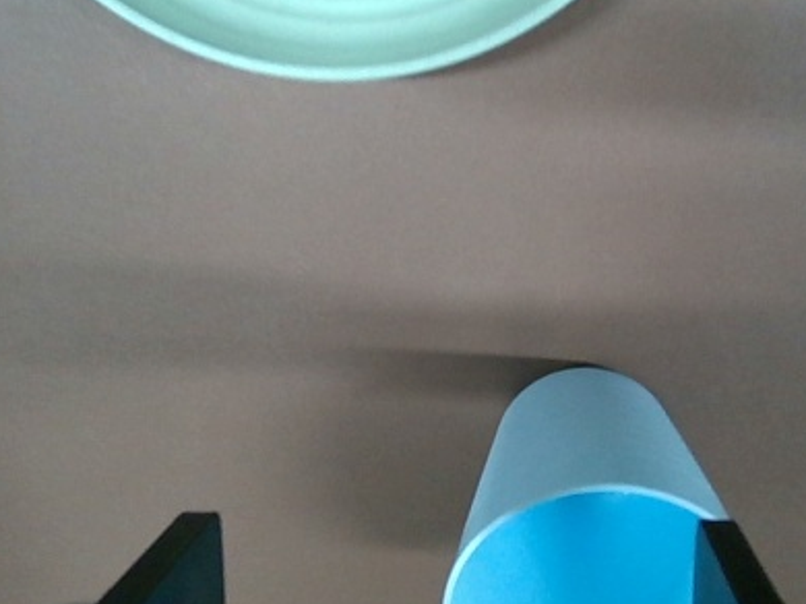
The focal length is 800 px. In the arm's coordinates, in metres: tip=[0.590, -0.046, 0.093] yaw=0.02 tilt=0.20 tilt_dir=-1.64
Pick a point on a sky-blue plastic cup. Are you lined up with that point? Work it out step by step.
Sky-blue plastic cup: at (592, 584)
Spot straight below the gripper: (483, 364)
Error right in the picture ≈ 0.033 m
Error up in the picture ≈ -0.062 m
Picture right, in the arm's axes = (cos(yaw), sin(yaw)) = (cos(0.02), sin(0.02)) = (1.000, 0.020)
Picture up, in the arm's axes = (-sin(yaw), cos(yaw)) = (-0.020, 1.000)
Move = error right * picture right + error up * picture up = 0.033 * (1.000, 0.020) + (-0.062) * (-0.020, 1.000) = (0.034, -0.061) m
Goal = tip + move = (0.590, -0.046) + (0.034, -0.061) = (0.624, -0.107) m
Length of the move = sqrt(0.034^2 + (-0.061)^2) = 0.070 m
Lined up (within 0.02 m)? 0.070 >= 0.02, so no
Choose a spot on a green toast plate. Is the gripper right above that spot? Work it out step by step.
Green toast plate: at (362, 34)
Spot straight below the gripper: (483, 364)
Error right in the picture ≈ -0.029 m
Error up in the picture ≈ 0.105 m
Picture right, in the arm's axes = (cos(yaw), sin(yaw)) = (cos(0.02), sin(0.02)) = (1.000, 0.020)
Picture up, in the arm's axes = (-sin(yaw), cos(yaw)) = (-0.020, 1.000)
Move = error right * picture right + error up * picture up = -0.029 * (1.000, 0.020) + 0.105 * (-0.020, 1.000) = (-0.031, 0.104) m
Goal = tip + move = (0.590, -0.046) + (-0.031, 0.104) = (0.559, 0.058) m
Length of the move = sqrt((-0.031)^2 + 0.104^2) = 0.109 m
Lined up (within 0.02 m)? 0.109 >= 0.02, so no
